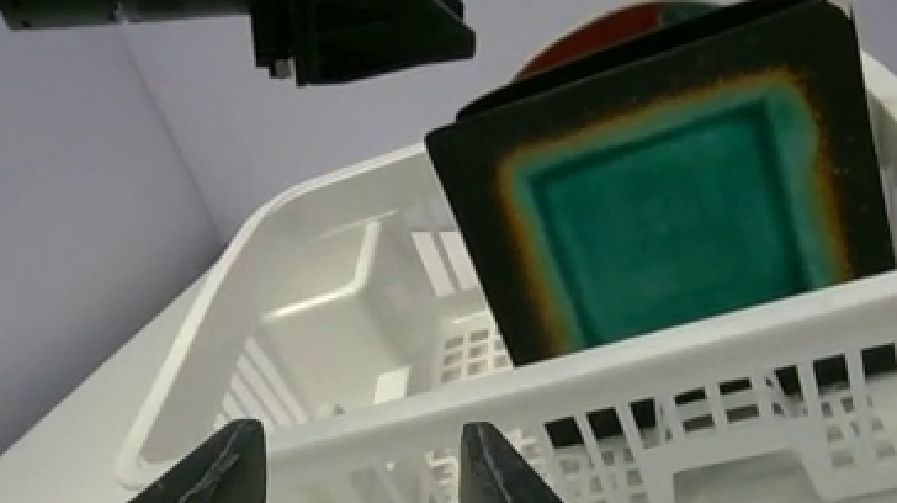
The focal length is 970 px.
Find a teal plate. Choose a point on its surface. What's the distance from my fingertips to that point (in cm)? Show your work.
Where the fingertips would meet: at (357, 443), depth ≈ 14.9 cm
Teal plate: at (681, 215), depth ≈ 50.3 cm
Ahead = object depth − fingertip depth = 50.3 − 14.9 = 35.4 cm
Right of the fingertips ≈ 15.4 cm
Down from the fingertips ≈ -7.3 cm
Straight-line distance = √(ahead² + right² + down²) = √(35.4² + 15.4² + (-7.3)²) = 39.3 cm
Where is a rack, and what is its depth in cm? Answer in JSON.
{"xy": [671, 376], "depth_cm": 40.5}
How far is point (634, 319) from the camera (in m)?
0.535
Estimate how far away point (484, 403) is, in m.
0.421
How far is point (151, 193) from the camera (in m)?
1.056
